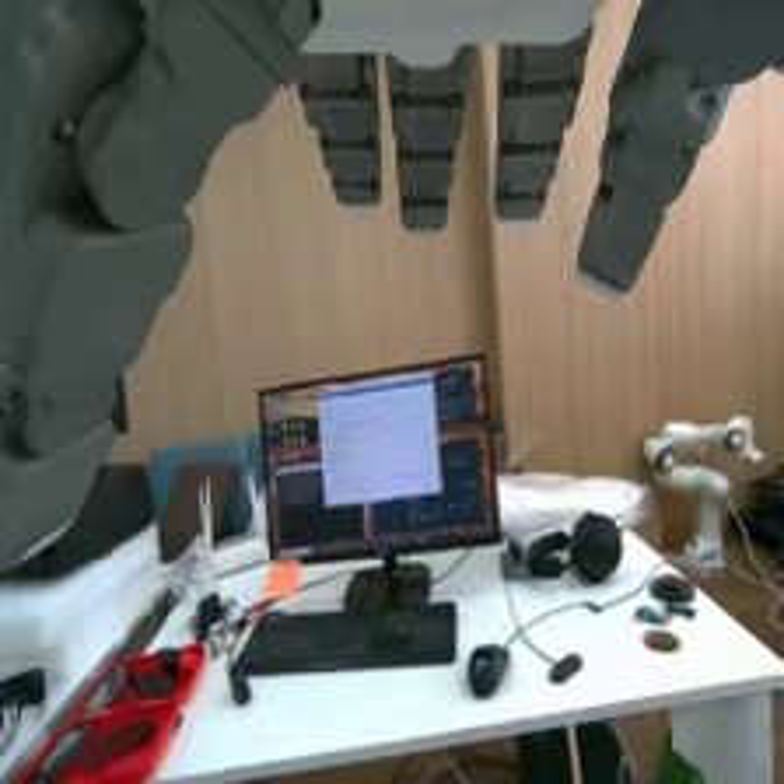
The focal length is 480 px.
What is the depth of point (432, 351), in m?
2.709
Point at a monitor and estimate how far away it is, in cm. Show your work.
Position in the image: (379, 460)
Edges: (263, 470), (490, 451)
Apparent span = √((490 − 263)² + (470 − 451)²) = 228 px
True span ≈ 52.7 cm
Depth = focal length × true span / apparent span = 480 × 52.7 / 228 = 110.9 cm
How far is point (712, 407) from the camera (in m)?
2.644
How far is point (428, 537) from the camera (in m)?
1.075
